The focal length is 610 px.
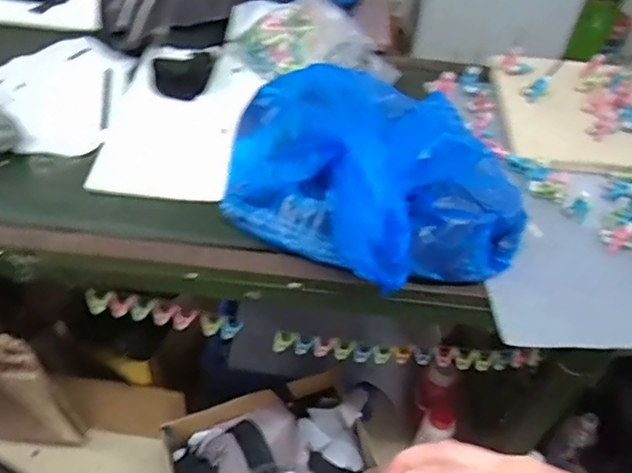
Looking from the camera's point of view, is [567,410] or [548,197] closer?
[548,197]

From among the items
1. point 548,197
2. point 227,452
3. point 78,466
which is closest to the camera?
point 548,197

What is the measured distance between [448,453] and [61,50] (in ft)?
3.366

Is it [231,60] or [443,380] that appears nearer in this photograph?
[231,60]

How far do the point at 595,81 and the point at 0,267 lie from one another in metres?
1.022

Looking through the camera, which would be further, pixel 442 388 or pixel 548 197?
pixel 442 388

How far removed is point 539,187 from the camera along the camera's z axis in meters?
0.937

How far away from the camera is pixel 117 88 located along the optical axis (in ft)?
3.473

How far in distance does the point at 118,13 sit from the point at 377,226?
0.772m

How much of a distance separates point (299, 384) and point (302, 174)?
67.1 centimetres

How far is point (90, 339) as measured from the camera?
1.194m

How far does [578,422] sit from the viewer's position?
51.79 inches

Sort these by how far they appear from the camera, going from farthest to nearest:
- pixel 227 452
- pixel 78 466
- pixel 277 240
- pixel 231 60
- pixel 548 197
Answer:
pixel 78 466, pixel 227 452, pixel 231 60, pixel 548 197, pixel 277 240

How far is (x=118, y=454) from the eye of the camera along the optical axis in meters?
1.378

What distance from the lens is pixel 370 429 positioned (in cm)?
143.8

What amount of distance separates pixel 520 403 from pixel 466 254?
654 millimetres

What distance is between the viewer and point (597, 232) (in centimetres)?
88.6

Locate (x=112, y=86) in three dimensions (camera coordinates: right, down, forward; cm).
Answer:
(-35.3, -26.0, 105.4)

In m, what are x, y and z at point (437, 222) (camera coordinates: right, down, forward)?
(0.152, -0.018, 0.758)

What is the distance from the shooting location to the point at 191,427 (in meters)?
1.189

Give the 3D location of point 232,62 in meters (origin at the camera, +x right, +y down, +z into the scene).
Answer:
(-0.152, -0.315, 1.096)

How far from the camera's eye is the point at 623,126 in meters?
1.041

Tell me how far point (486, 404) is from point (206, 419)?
1.965 feet
